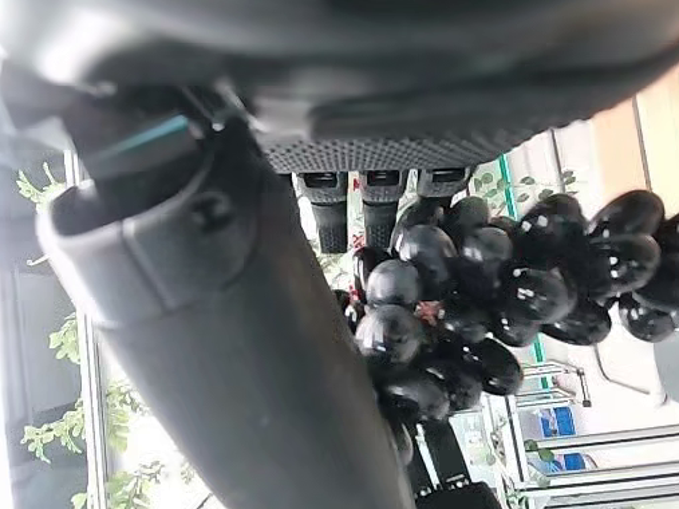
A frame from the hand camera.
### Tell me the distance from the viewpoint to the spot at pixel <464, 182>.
122 millimeters

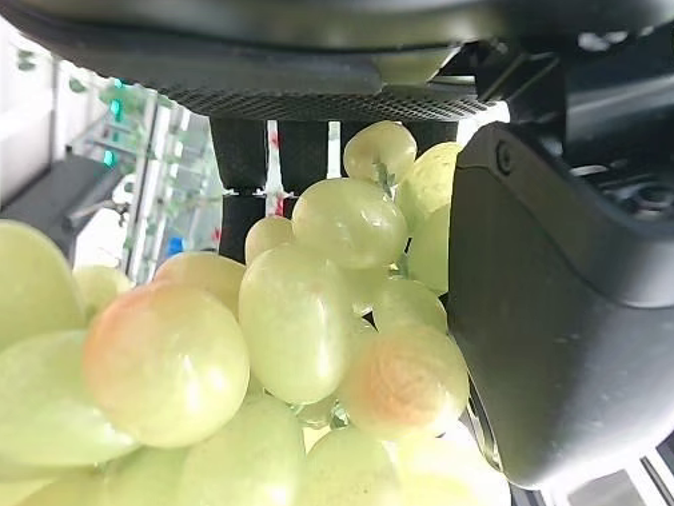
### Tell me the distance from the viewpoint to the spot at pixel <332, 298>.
82 millimeters

